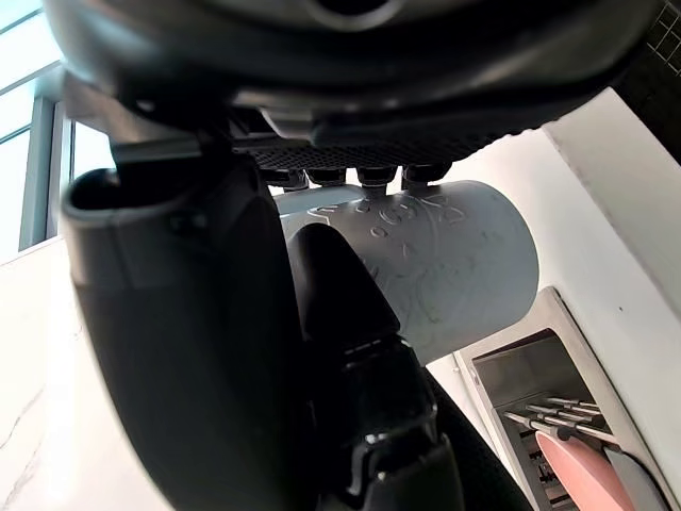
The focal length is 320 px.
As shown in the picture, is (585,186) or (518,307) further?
(585,186)

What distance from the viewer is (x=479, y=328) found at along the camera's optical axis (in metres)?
0.104

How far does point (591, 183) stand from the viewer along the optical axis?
0.475 feet

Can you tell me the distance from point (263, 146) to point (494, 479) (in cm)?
8.2

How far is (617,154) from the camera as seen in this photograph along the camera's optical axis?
14.1cm

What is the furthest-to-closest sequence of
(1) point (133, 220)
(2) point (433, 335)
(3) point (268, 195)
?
(2) point (433, 335)
(3) point (268, 195)
(1) point (133, 220)

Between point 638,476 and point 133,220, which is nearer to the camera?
point 133,220

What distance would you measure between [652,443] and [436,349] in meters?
0.158

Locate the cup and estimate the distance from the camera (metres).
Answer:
(448, 272), 0.100 metres

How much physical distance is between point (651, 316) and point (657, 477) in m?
0.098

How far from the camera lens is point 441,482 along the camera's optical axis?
0.173ft

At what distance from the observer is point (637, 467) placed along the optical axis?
171 mm

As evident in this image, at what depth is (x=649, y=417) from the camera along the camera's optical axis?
0.517 feet

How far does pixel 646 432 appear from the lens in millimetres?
163

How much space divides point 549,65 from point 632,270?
136mm

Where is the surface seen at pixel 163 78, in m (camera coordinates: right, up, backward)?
(-0.025, 0.025, -0.045)

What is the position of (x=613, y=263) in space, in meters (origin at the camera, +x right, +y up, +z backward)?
(0.123, -0.002, -0.148)

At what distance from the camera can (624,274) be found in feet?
0.472
